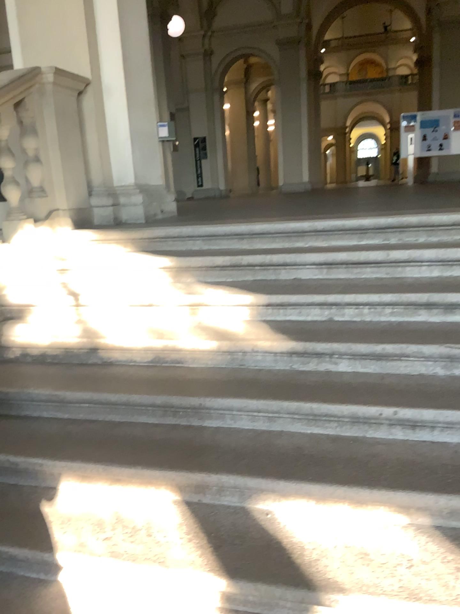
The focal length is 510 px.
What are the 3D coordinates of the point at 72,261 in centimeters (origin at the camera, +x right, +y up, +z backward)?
(-96, 24, -314)

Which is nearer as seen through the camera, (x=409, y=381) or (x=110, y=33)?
(x=409, y=381)

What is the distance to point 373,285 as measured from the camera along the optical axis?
2498mm

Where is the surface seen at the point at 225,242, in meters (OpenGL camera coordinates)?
(-0.02, 0.33, -2.94)

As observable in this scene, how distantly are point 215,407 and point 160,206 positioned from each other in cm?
238

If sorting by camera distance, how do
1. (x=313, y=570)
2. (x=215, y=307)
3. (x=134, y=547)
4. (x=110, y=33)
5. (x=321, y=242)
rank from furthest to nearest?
(x=110, y=33), (x=321, y=242), (x=215, y=307), (x=134, y=547), (x=313, y=570)

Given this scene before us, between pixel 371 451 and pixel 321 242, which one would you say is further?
pixel 321 242

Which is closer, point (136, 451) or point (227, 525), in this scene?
point (227, 525)

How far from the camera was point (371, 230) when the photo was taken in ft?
9.21

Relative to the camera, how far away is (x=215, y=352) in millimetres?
2332

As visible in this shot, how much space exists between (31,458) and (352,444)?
4.03 feet

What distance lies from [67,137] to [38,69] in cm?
43

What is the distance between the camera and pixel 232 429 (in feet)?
6.65

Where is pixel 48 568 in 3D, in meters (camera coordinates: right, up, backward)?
(-0.60, -0.88, -1.69)

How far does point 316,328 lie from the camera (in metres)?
2.32

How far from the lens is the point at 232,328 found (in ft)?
7.99

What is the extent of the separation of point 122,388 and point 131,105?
8.16ft

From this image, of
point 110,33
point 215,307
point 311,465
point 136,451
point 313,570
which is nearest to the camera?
point 313,570

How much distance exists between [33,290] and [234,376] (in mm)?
1434

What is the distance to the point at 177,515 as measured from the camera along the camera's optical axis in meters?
1.75

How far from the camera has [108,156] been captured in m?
3.82

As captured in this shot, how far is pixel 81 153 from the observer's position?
3693 mm

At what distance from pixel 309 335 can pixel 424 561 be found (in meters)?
1.03
